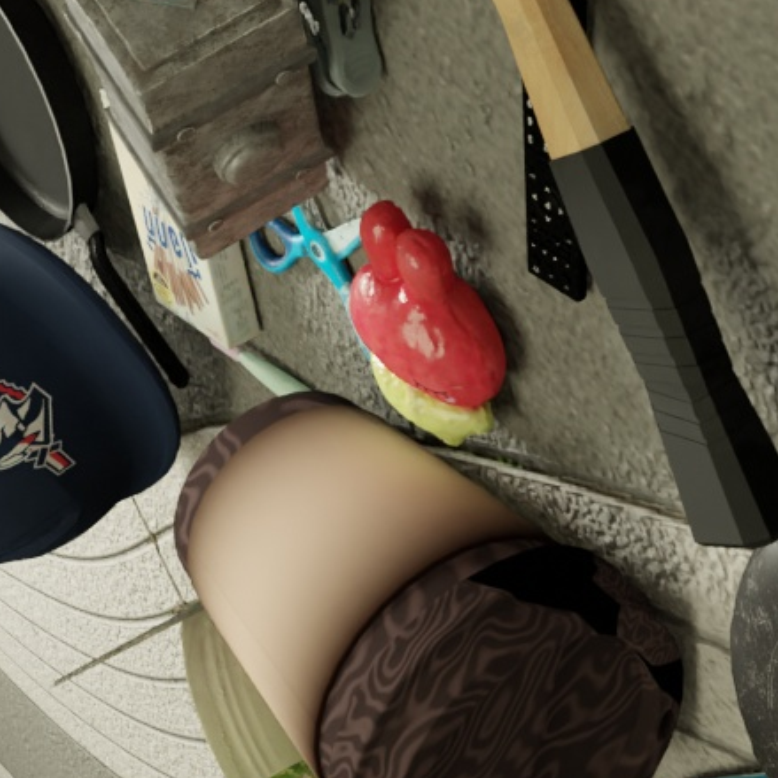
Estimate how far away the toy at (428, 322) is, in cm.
74.2
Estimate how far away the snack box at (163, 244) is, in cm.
92.9
